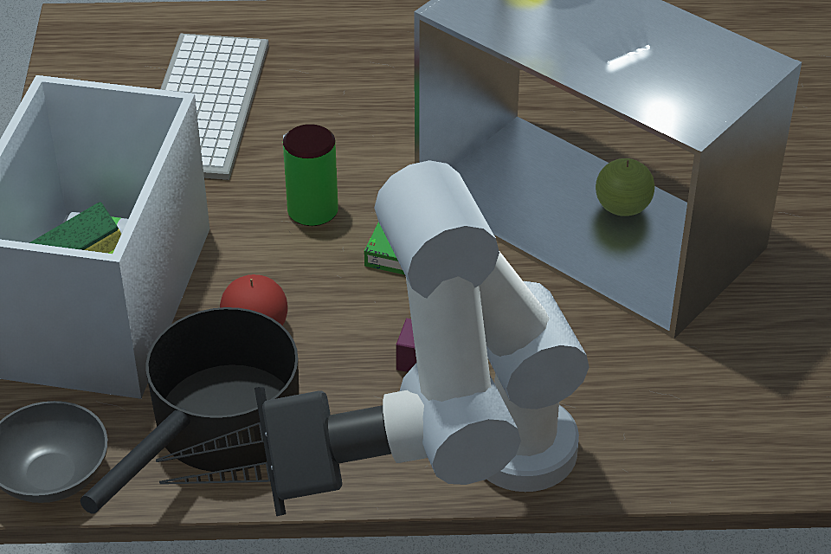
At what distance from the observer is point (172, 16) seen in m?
2.603

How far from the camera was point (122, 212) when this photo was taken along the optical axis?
2259mm

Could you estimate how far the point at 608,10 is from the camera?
2110 mm

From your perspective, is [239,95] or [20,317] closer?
[20,317]

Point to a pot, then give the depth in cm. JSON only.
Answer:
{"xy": [208, 383], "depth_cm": 206.6}

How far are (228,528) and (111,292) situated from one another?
11.43 inches

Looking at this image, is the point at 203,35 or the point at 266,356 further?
the point at 203,35

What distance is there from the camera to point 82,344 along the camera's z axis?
200.6cm

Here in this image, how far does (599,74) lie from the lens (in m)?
2.021

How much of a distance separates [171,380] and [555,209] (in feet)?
1.839

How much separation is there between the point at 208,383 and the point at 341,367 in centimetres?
15.9

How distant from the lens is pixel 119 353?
200.5cm

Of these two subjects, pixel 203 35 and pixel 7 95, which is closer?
pixel 203 35

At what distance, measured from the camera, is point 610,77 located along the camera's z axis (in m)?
2.016

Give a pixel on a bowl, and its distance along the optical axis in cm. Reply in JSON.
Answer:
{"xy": [50, 451], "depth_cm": 199.0}

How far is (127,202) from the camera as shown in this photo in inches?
88.42

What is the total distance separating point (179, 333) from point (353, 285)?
0.263 m

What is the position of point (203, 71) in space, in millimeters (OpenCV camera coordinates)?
(-299, -290, 2479)

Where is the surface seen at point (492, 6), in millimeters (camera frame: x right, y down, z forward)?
(92, -326, 2117)
